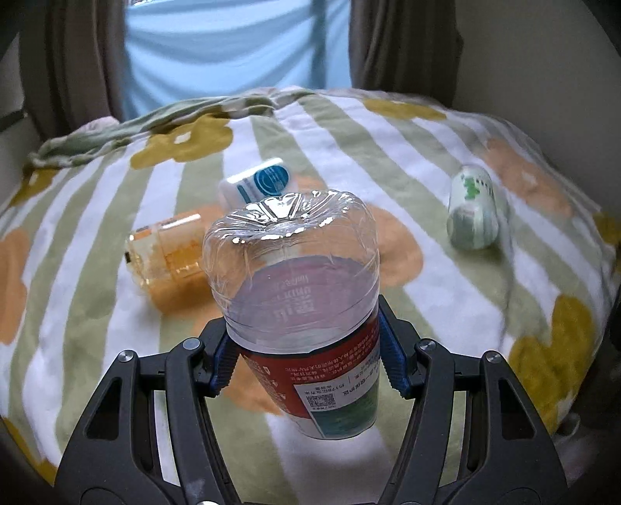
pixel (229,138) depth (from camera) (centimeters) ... 44.7
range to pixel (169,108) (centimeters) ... 53.1
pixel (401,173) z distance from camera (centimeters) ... 37.0
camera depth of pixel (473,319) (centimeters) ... 18.8
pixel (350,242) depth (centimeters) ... 8.1
